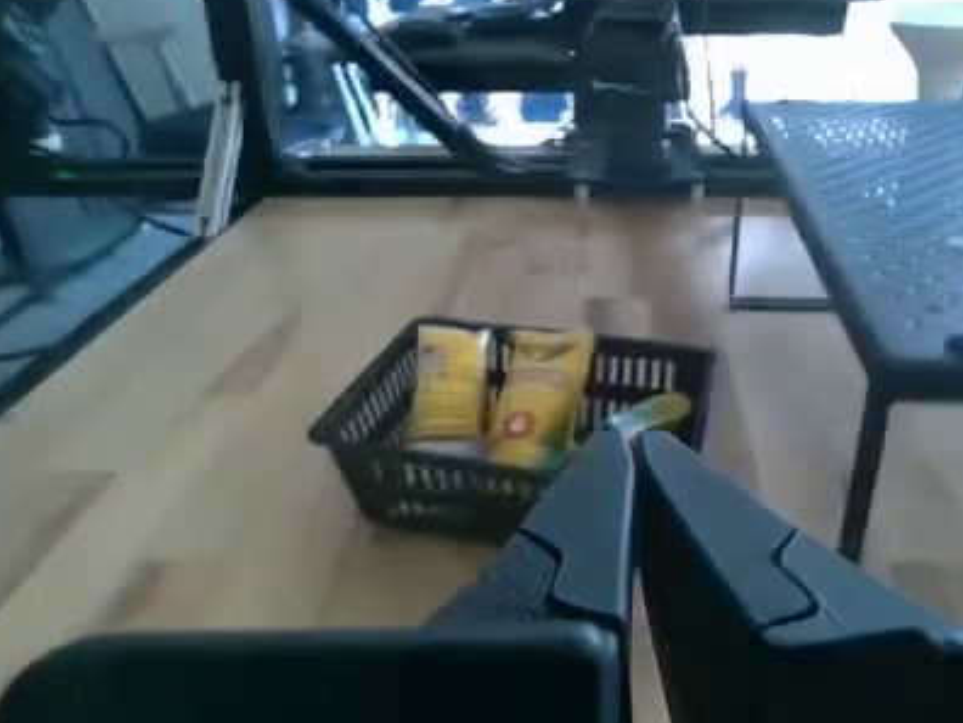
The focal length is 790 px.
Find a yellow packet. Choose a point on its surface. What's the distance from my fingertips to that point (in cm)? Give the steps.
Where the fingertips would meet: pixel (645, 457), depth: about 10.9 cm
Yellow packet: pixel (550, 356), depth: about 36.0 cm
Ahead = object depth - fingertip depth = 36.0 - 10.9 = 25.1 cm
Right of the fingertips: about -1.9 cm
Down from the fingertips: about -0.3 cm
Distance = sqrt(ahead^2 + right^2 + down^2) = sqrt(25.1^2 + (-1.9)^2 + (-0.3)^2) = 25.2 cm
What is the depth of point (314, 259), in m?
0.62
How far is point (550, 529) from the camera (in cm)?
7.4
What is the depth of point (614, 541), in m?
0.07
